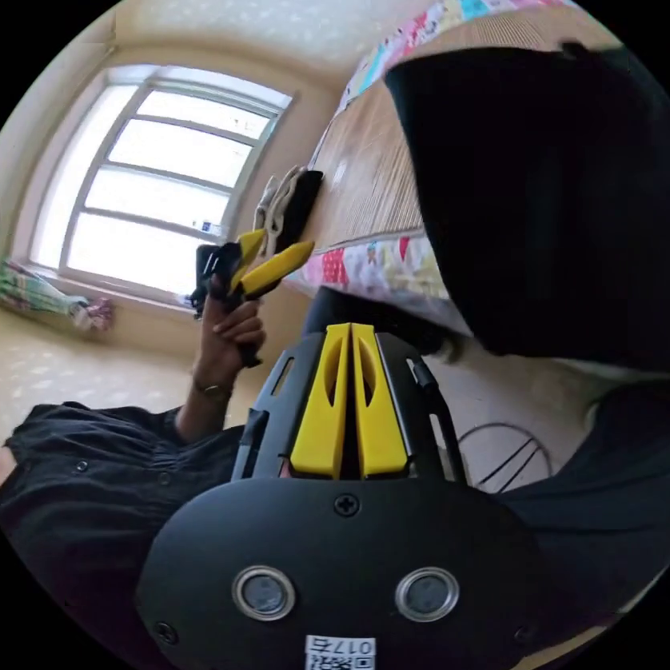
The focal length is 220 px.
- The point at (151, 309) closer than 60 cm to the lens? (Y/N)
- N.
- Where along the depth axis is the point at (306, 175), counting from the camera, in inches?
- Estimated at 30.6 in.
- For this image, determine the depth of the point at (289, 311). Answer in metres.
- Estimated at 1.811 m.
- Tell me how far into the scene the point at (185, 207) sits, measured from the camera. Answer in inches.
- It's roughly 55.4 in from the lens.
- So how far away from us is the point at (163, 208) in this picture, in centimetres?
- Estimated at 133.2 cm.
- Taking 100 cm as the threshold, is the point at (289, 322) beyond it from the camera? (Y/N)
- Y.
